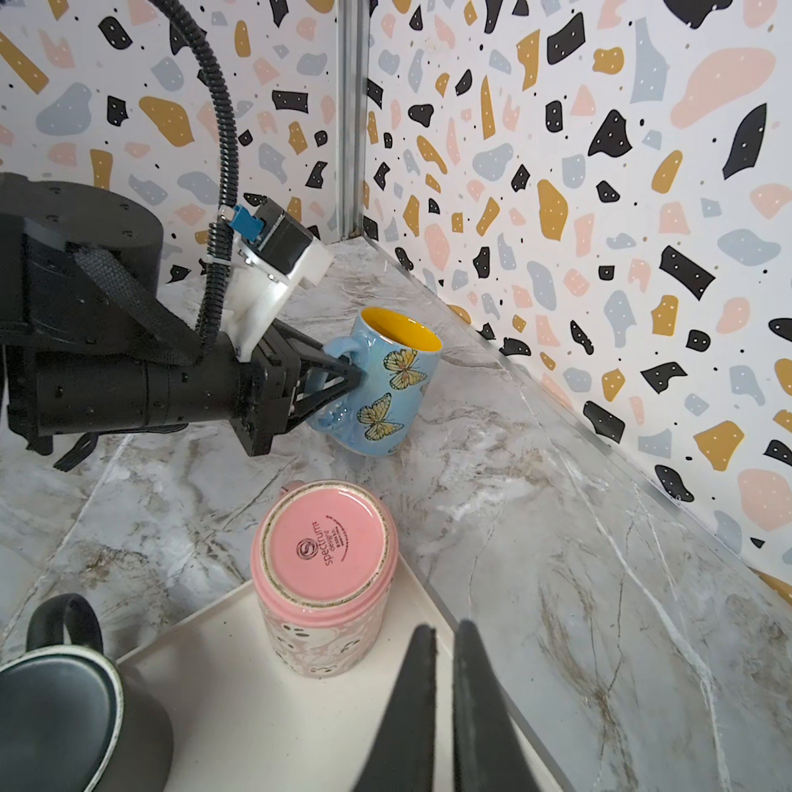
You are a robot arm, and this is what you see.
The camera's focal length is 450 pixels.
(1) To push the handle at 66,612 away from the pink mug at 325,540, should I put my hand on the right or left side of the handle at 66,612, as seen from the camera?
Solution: right
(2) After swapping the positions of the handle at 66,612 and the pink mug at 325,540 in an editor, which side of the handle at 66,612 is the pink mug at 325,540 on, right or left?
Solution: left
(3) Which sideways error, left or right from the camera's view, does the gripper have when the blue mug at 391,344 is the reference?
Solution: right
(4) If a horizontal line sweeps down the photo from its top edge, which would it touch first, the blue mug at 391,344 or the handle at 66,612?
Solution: the blue mug
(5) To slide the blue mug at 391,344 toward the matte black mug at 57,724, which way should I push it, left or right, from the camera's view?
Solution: left
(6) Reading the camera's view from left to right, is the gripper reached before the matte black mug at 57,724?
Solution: no
